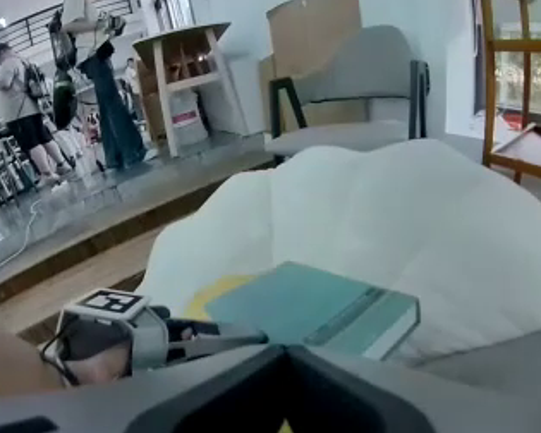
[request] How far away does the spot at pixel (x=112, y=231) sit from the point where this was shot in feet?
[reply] ~3.8 ft
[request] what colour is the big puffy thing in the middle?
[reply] it's white.
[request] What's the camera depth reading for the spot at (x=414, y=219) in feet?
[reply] ~1.3 ft
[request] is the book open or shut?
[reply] shut
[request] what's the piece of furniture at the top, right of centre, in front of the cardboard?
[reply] a grey chair with dark armrests
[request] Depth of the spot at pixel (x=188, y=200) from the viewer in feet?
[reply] ~4.3 ft
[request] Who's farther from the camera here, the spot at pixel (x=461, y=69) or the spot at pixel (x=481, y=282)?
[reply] The spot at pixel (x=461, y=69)
